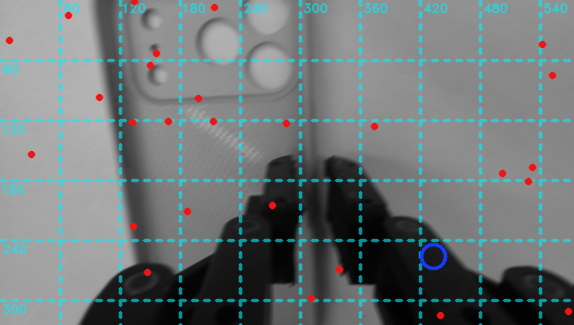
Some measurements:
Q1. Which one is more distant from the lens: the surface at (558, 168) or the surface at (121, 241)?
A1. The surface at (121, 241) is the farther one.

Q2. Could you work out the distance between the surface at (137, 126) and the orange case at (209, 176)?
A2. Somewhere around 3.5 cm.

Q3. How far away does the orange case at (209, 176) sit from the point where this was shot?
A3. The depth is 11.8 cm.

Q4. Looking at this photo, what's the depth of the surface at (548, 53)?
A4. 9.5 cm.

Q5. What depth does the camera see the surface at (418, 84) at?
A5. That's 10.2 cm.

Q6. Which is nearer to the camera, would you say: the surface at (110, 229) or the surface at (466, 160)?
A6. It looks like the surface at (466, 160) is nearer.

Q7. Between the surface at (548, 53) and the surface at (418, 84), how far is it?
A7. My estimate is 4.0 cm.

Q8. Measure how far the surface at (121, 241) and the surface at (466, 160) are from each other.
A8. Roughly 14.6 cm.

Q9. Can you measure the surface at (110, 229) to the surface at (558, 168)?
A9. About 17.9 cm, straight-line.

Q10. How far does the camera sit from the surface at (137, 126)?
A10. It's 11.8 cm away.

